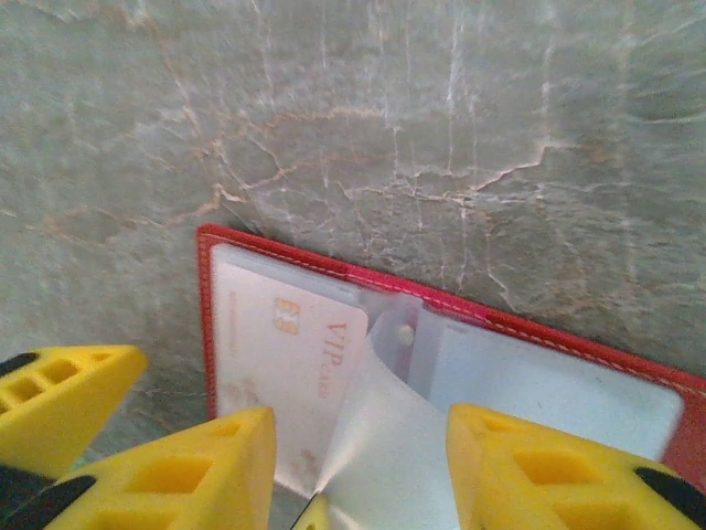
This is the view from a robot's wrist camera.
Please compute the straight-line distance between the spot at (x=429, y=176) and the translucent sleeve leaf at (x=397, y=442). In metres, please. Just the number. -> 0.080
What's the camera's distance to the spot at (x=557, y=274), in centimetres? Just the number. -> 10.4
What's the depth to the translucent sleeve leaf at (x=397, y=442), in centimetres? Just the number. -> 13.2
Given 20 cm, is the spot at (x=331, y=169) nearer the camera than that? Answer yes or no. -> yes
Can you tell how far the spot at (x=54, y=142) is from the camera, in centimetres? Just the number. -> 19.5
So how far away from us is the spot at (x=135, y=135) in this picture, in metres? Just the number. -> 0.166
